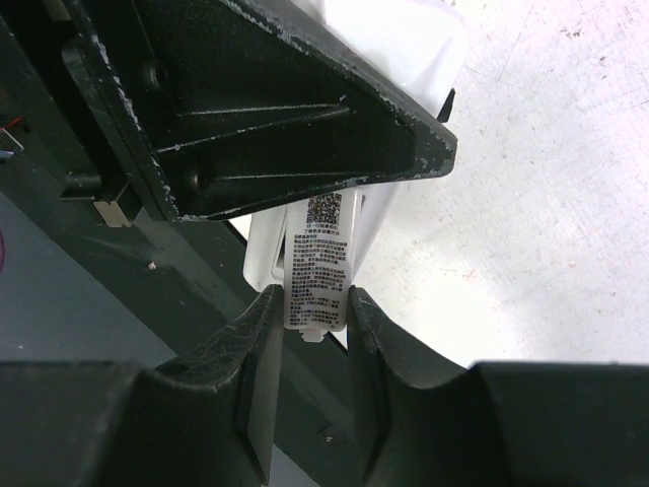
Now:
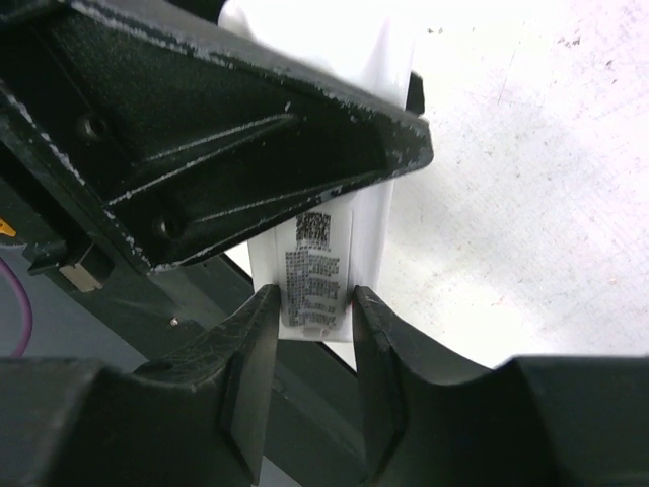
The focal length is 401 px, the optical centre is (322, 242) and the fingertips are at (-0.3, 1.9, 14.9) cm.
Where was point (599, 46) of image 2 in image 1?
[596, 40]
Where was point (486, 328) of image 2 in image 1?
[454, 297]
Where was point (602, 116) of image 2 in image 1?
[588, 108]
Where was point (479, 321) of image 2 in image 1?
[449, 290]
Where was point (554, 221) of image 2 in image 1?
[529, 203]
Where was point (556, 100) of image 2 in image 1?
[549, 88]
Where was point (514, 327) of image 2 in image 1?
[480, 298]
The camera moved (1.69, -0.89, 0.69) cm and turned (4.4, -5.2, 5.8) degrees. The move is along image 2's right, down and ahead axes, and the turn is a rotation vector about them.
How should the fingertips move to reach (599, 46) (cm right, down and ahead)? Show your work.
Match in image 1: (596, 40)
Lens distortion: small
Without the rotation = (596, 40) rotated by (-4.4, 5.2, -5.8) degrees = (619, 37)
Disparity in x = 619 − 599 = 20 px
Pixels from centre = 619 − 322 = 297 px
Depth = (focal length × move right − pixels from centre × move ahead) / disparity = (401 × 1.69 − 297 × 0.69) / 20 = (677.69 − 204.93) / 20 = 472.76 / 20 = 23.6 cm
Right of the camera ≈ 16.6 cm
Down from the camera ≈ -11.7 cm
From the fingertips = (right, down, depth) − fingertips = (16.6, -11.7, 23.6) − (-0.3, 1.9, 14.9) = (16.9, -13.6, 8.7) cm
Between the fingers? no
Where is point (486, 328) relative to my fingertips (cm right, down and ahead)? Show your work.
Match in image 1: (454, 297)
Lens distortion: small
Without the rotation = (454, 297) rotated by (-4.4, 5.2, -5.8) degrees = (504, 315)
Disparity in x = 504 − 486 = 18 px
Pixels from centre = 504 − 322 = 182 px
Depth = (focal length × move right − pixels from centre × move ahead) / disparity = (401 × 1.69 − 182 × 0.69) / 18 = (677.69 − 125.58) / 18 = 552.11 / 18 = 30.7 cm
Right of the camera = (x − centre x) × depth / focal length = (486 − 322) × 30.7 / 401 = 12.6 cm
Down from the camera = (y − centre y) × depth / focal length = (328 − 242) × 30.7 / 401 = 6.6 cm
From the fingertips = (right, down, depth) − fingertips = (12.6, 6.6, 30.7) − (-0.3, 1.9, 14.9) = (12.9, 4.7, 15.8) cm
Between the fingers? no
